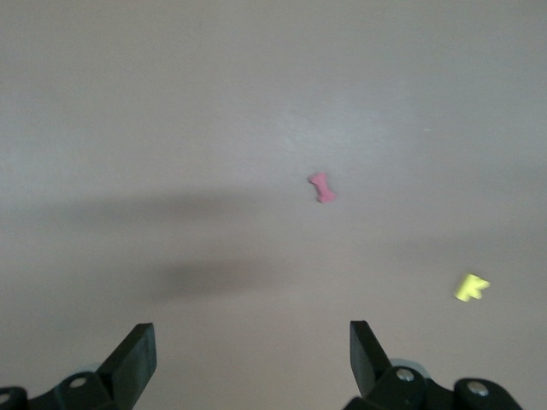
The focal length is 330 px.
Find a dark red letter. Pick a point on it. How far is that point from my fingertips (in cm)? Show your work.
Where the fingertips would meet: pixel (253, 326), depth ≈ 16.4 cm
Dark red letter: pixel (320, 187), depth ≈ 35.6 cm
Ahead = object depth - fingertip depth = 35.6 - 16.4 = 19.2 cm
Right of the fingertips ≈ 6.0 cm
Down from the fingertips ≈ -8.0 cm
Total distance = sqrt(ahead^2 + right^2 + down^2) = sqrt(19.2^2 + 6.0^2 + (-8.0)^2) = 21.6 cm
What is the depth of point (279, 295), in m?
0.371
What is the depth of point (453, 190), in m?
0.367
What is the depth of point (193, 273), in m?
0.363
